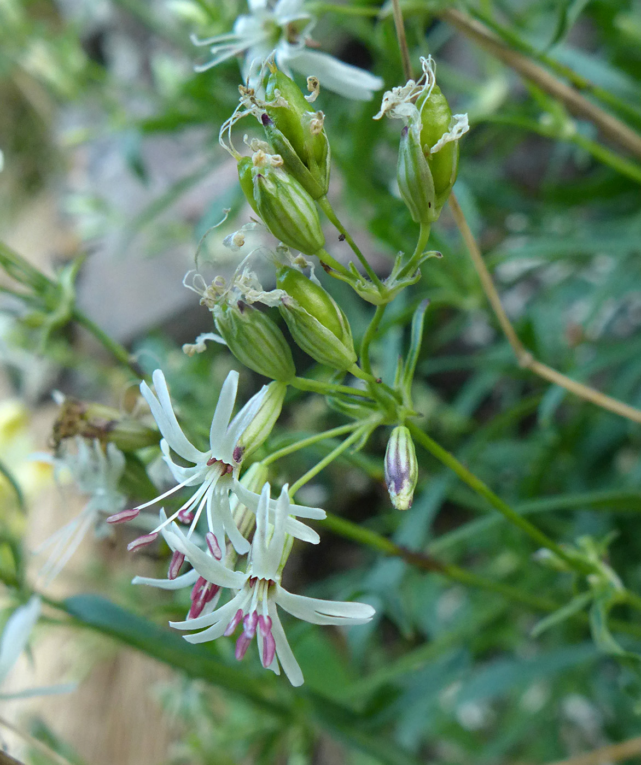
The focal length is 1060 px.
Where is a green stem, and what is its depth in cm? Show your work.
Position in the image: (493, 496)
Edges: (407, 424), (590, 571)
Size in pixels = √((590 − 407)² + (571 − 424)²) = 235 px
True size ≈ 2.1 cm
Distance from the camera = focal length × true size / size in pixels = 1060 × 2.1 / 235 = 9.5 cm
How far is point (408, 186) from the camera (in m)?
0.082
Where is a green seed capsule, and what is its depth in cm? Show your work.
Position in the image: (297, 134)
Edges: (271, 70), (321, 195)
Size in pixels = √((321 − 271)² + (195 − 70)²) = 135 px
True size ≈ 1.0 cm
Distance from the camera = focal length × true size / size in pixels = 1060 × 1.0 / 135 = 7.9 cm
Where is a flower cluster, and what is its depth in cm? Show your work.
Position in the image: (234, 528)
Edges: (161, 372), (294, 684)
Size in pixels = √((294 − 161)² + (684 − 372)²) = 339 px
True size ≈ 2.5 cm
Distance from the camera = focal length × true size / size in pixels = 1060 × 2.5 / 339 = 7.8 cm
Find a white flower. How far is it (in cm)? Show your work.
Position in the image: (210, 469)
Edges: (158, 369), (249, 547)
Size in pixels = √((249 − 158)² + (547 − 369)²) = 200 px
True size ≈ 1.5 cm
Distance from the camera = focal length × true size / size in pixels = 1060 × 1.5 / 200 = 8.0 cm
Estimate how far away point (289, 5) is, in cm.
10.9
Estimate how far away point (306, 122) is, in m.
0.080
